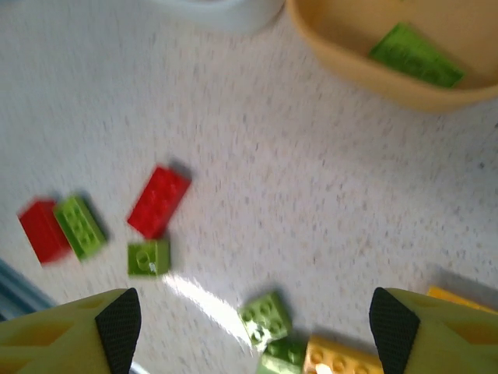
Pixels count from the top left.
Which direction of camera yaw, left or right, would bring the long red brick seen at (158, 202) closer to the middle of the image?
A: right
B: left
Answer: B: left
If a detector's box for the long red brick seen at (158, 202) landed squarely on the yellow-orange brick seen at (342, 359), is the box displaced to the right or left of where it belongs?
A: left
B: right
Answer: B: right
